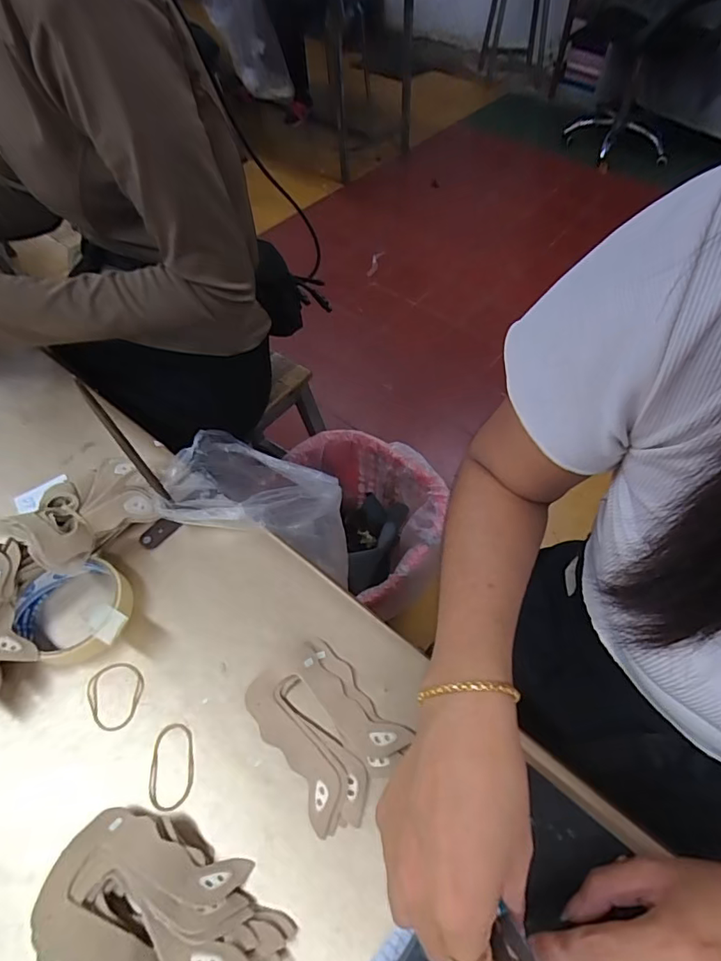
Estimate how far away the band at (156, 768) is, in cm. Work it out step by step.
Endpoints: (175, 722), (166, 814)
Actual size ≈ 6.7 cm
Size in pixels = √((175 - 166)² + (814 - 722)²) = 92 px
Focal length ≈ 500 px
Depth = focal length · actual size / size in pixels = 500 · 6.7 / 92 = 36.4 cm
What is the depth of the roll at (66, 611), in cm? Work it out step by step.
Endpoints: (15, 611), (132, 611)
Actual size ≈ 9.7 cm
Size in pixels = 132 - 15 = 117 px
Depth = focal length · actual size / size in pixels = 500 · 9.7 / 117 = 41.5 cm
